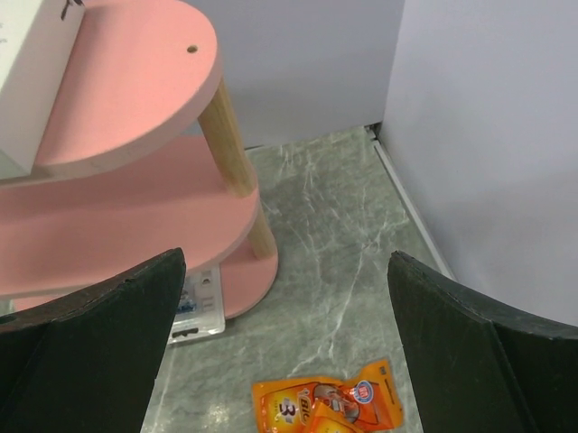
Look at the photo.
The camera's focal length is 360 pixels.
Right now, the white box at [39, 29] is 21 cm from the gripper tips.
Right now, the orange packet at [366, 399] is 35 cm from the gripper tips.
